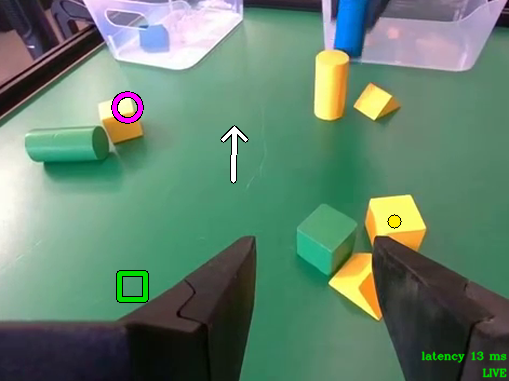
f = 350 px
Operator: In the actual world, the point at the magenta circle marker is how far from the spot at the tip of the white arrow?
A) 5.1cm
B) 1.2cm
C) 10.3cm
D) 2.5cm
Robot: C
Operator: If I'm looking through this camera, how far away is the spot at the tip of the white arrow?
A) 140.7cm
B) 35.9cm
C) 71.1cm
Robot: B
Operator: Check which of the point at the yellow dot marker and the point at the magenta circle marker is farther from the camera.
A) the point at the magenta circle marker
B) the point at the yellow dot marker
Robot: A
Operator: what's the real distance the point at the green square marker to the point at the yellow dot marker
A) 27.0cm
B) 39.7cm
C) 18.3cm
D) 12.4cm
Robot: C
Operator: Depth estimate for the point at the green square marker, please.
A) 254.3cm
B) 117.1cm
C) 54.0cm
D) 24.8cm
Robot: D
